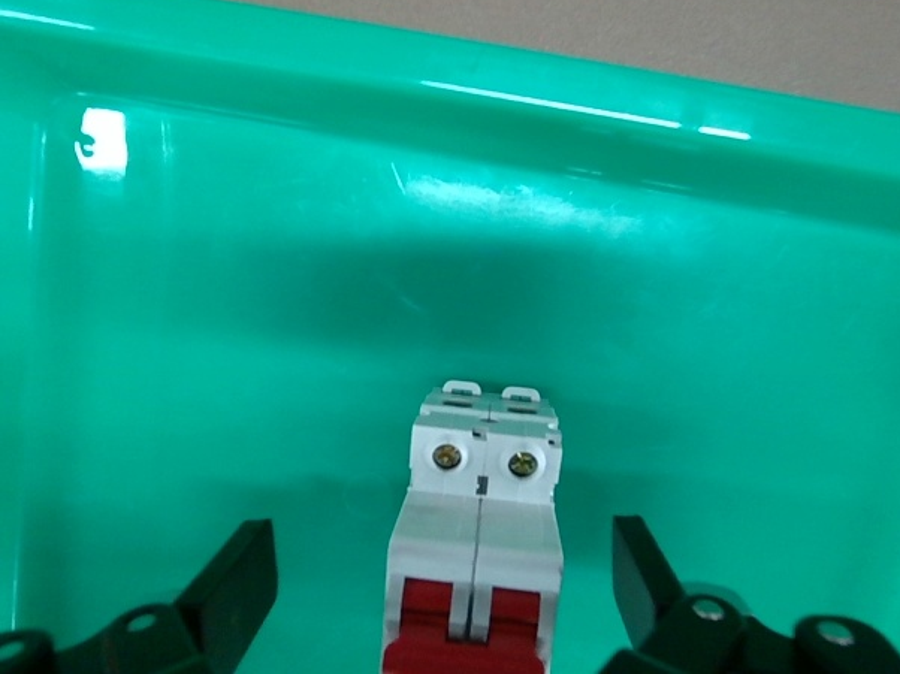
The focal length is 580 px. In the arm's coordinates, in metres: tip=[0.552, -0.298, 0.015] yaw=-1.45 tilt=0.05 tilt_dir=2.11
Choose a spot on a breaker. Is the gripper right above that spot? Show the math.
Breaker: pixel (473, 577)
Spot straight below the gripper: (443, 528)
Gap right in the image ≈ 0.011 m
Gap up in the image ≈ 0.012 m, after correcting for the viewing angle (in raw pixels, the point is below the landing spot)
Image right, in the arm's axes = (cos(yaw), sin(yaw)) = (cos(-1.45), sin(-1.45)) = (0.121, -0.993)
Image up, in the arm's axes = (-sin(yaw), cos(yaw)) = (0.993, 0.121)
Move = gap right × image right + gap up × image up = 0.011 × (0.121, -0.993) + 0.012 × (0.993, 0.121) = (0.013, -0.009) m
Goal = tip + move = (0.552, -0.298) + (0.013, -0.009) = (0.565, -0.307) m
Distance to move = √(0.013² + (-0.009)²) = 0.016 m
Lined up (within 0.02 m)? 0.016 < 0.02, so yes
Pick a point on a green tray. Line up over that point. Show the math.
Green tray: pixel (280, 221)
Spot straight below the gripper: (443, 528)
Gap right in the image ≈ -0.049 m
Gap up in the image ≈ 0.087 m
Image right, in the arm's axes = (cos(yaw), sin(yaw)) = (cos(-1.45), sin(-1.45)) = (0.121, -0.993)
Image up, in the arm's axes = (-sin(yaw), cos(yaw)) = (0.993, 0.121)
Move = gap right × image right + gap up × image up = -0.049 × (0.121, -0.993) + 0.087 × (0.993, 0.121) = (0.080, 0.059) m
Goal = tip + move = (0.552, -0.298) + (0.080, 0.059) = (0.632, -0.239) m
Distance to move = √(0.080² + 0.059²) = 0.099 m
Lined up to begin with (within 0.02 m)? 0.099 ≥ 0.02, so no
